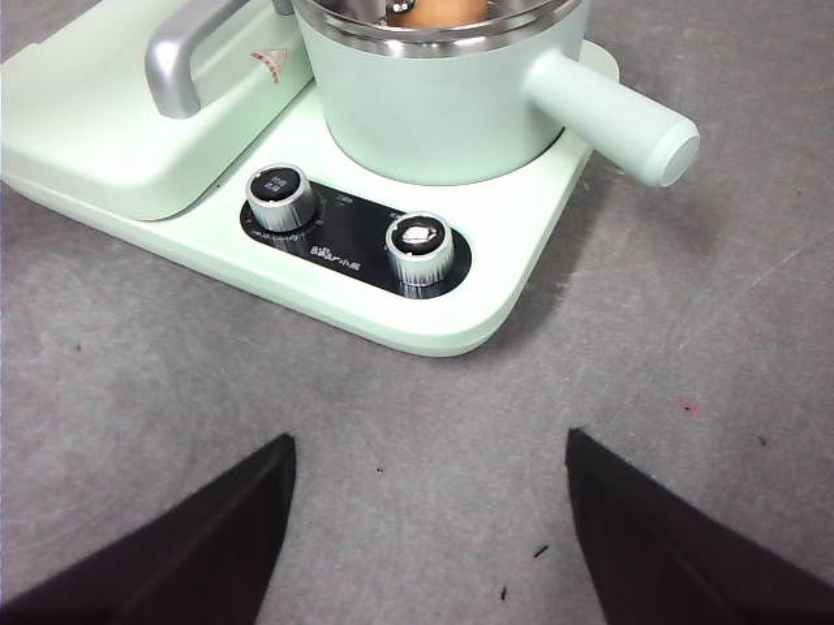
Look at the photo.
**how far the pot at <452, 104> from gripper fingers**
20.9 cm.

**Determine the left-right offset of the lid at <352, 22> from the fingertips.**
Left by 3.4 cm.

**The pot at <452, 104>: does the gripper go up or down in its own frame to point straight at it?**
Up.

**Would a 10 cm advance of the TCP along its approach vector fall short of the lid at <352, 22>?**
Yes.

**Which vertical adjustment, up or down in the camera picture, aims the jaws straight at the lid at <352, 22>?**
Up.

